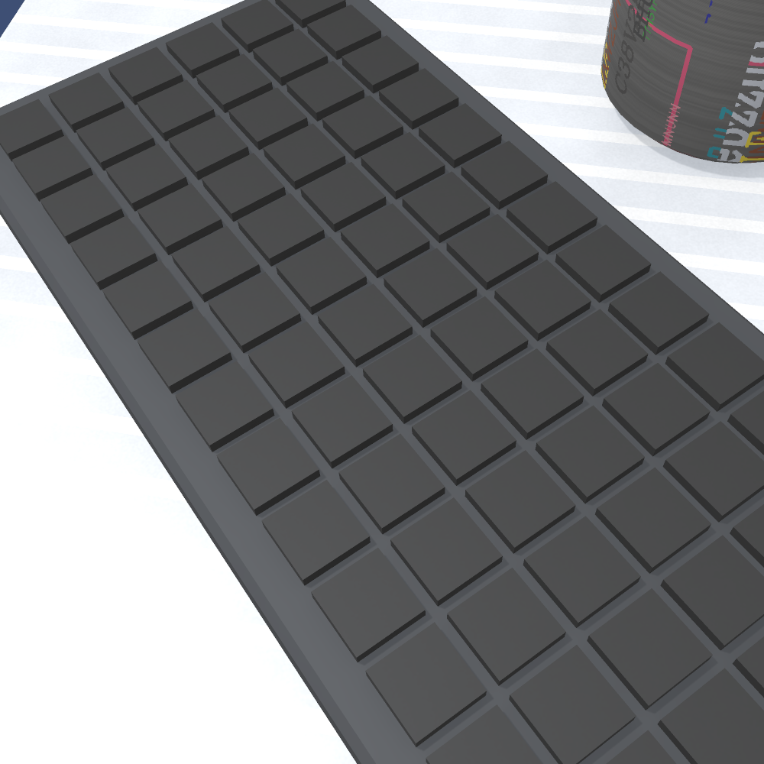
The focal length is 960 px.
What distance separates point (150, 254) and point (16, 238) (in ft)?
0.160

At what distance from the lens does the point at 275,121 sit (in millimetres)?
265

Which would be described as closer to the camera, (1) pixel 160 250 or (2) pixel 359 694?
(2) pixel 359 694

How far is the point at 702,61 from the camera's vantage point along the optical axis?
0.796ft

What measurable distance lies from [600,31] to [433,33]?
0.053 m

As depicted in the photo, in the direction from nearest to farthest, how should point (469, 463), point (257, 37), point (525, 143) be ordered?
point (469, 463) → point (525, 143) → point (257, 37)

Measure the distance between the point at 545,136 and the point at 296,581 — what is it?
0.515 ft

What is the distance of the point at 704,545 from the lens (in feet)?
0.633

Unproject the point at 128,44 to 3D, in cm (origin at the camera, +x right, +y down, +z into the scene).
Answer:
(-8.3, -11.0, 31.4)

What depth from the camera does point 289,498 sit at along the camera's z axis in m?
0.203

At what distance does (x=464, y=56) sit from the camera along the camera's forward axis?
0.995 ft

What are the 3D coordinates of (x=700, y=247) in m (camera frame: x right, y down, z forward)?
(0.084, -0.036, 0.255)

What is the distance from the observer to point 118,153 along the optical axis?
0.854 feet

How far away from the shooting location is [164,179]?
25.4cm

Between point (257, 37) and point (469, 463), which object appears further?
point (257, 37)

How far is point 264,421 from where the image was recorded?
0.214 metres

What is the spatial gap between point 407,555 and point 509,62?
177 millimetres

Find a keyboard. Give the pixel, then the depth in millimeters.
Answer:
(414,389), 213 millimeters
